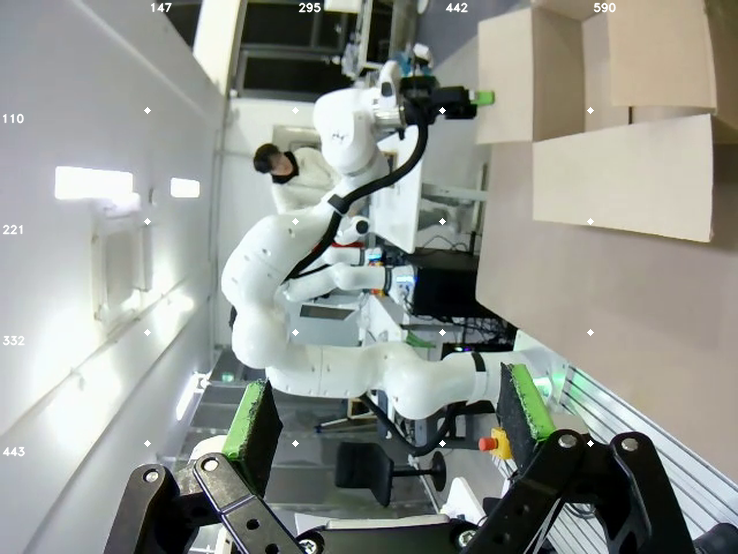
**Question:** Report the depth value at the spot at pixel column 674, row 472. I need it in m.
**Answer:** 0.424 m

